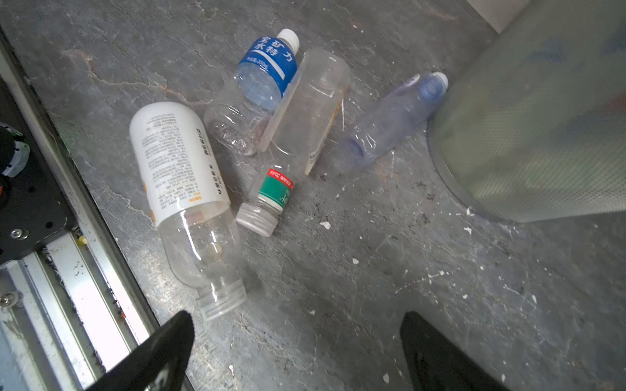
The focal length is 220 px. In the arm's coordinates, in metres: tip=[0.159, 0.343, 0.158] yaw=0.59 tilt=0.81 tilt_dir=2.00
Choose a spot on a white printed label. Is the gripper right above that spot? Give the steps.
White printed label: pixel (176, 159)
Spot straight below the gripper: (274, 293)
Gap right in the image ≈ -0.089 m
Gap up in the image ≈ 0.106 m
Image right, in the arm's axes = (cos(yaw), sin(yaw)) = (cos(0.59), sin(0.59)) = (0.831, 0.556)
Image up, in the arm's axes = (-sin(yaw), cos(yaw)) = (-0.556, 0.831)
Move = gap right * image right + gap up * image up = -0.089 * (0.831, 0.556) + 0.106 * (-0.556, 0.831) = (-0.133, 0.039) m
Target = tip + move = (0.159, 0.343) + (-0.133, 0.039) = (0.026, 0.382) m
Length of the move = sqrt((-0.133)^2 + 0.039^2) = 0.139 m
Lined up (within 0.02 m)? 0.139 >= 0.02, so no
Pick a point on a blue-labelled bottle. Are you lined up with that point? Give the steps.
Blue-labelled bottle: pixel (261, 78)
Spot straight below the gripper: (274, 293)
Gap right in the image ≈ -0.023 m
Gap up in the image ≈ 0.204 m
Image right, in the arm's axes = (cos(yaw), sin(yaw)) = (cos(0.59), sin(0.59)) = (0.831, 0.556)
Image up, in the arm's axes = (-sin(yaw), cos(yaw)) = (-0.556, 0.831)
Move = gap right * image right + gap up * image up = -0.023 * (0.831, 0.556) + 0.204 * (-0.556, 0.831) = (-0.133, 0.157) m
Target = tip + move = (0.159, 0.343) + (-0.133, 0.157) = (0.026, 0.500) m
Length of the move = sqrt((-0.133)^2 + 0.157^2) = 0.206 m
Lined up (within 0.02 m)? 0.206 >= 0.02, so no
